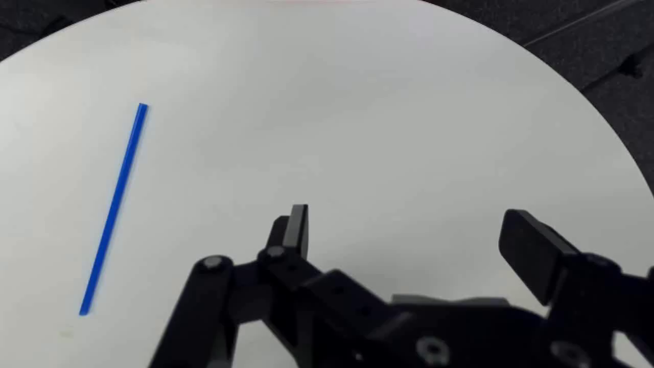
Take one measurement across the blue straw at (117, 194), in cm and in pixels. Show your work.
Actual span ~ 24.1 cm
Edge pixels: (83, 314), (144, 104)
Span in the image = sqrt((144 - 83)**2 + (314 - 104)**2) = 219 px
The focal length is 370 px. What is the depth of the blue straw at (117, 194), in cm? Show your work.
Depth = focal length * actual span / span in the image = 370 * 24.1 / 219 = 40.7 cm
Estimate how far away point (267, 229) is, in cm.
44.4
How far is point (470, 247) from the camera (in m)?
0.502
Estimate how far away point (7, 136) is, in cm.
38.3
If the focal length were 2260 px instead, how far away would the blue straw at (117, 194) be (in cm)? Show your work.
Depth = focal length * actual span / span in the image = 2260 * 24.1 / 219 = 248.7 cm
